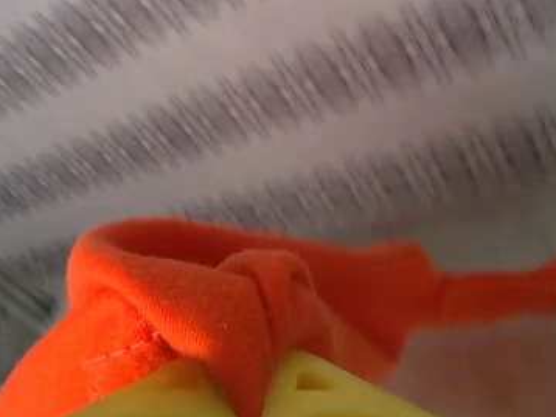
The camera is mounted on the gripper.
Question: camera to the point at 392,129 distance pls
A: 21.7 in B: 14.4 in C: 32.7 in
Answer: A

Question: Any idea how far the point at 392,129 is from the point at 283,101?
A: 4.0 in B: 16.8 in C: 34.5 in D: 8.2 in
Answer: A

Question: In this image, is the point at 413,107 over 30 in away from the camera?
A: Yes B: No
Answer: B

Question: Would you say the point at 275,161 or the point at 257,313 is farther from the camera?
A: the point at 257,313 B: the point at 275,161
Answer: B

